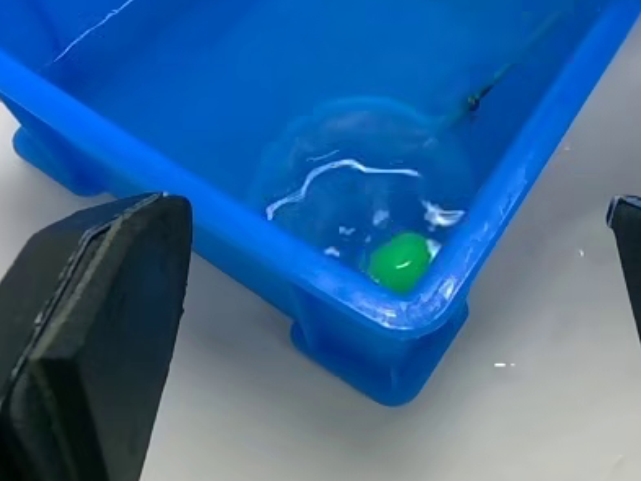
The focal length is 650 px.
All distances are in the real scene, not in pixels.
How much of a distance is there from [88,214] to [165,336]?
1.9 cm

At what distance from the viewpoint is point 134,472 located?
0.242 feet

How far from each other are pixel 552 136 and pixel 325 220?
9.0 cm

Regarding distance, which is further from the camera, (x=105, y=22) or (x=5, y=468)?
(x=105, y=22)

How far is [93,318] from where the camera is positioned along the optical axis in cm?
6.3

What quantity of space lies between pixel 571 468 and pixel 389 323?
10.7cm

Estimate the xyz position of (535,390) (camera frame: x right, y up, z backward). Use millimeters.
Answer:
(77, -54, -223)

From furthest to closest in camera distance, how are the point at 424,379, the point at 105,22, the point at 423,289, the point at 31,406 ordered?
the point at 105,22
the point at 424,379
the point at 423,289
the point at 31,406

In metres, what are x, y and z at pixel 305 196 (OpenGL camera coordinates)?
(-0.006, 0.017, -0.242)

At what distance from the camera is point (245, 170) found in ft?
0.82

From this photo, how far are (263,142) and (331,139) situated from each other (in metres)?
0.03

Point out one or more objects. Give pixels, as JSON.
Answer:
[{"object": "net", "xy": [362, 173]}]

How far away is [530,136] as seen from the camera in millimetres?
175

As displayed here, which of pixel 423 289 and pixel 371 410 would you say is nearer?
pixel 423 289

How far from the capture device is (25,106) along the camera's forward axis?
0.19 metres

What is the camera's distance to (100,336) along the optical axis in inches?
2.53

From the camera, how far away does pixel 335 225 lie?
0.773ft

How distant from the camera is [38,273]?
6.8 centimetres
